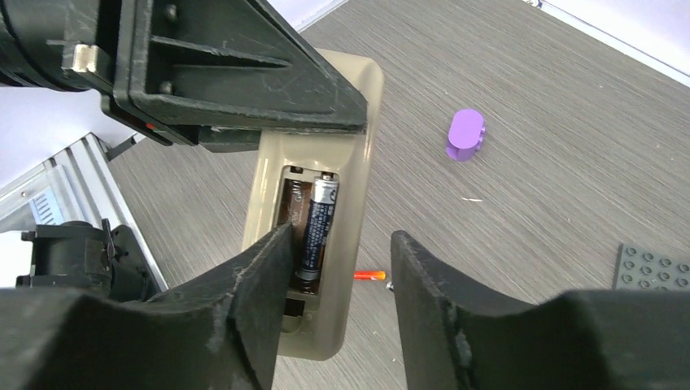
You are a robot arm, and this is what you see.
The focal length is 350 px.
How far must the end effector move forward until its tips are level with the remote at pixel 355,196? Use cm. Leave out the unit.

1.2

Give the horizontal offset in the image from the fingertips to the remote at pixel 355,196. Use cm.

0.7 to the right

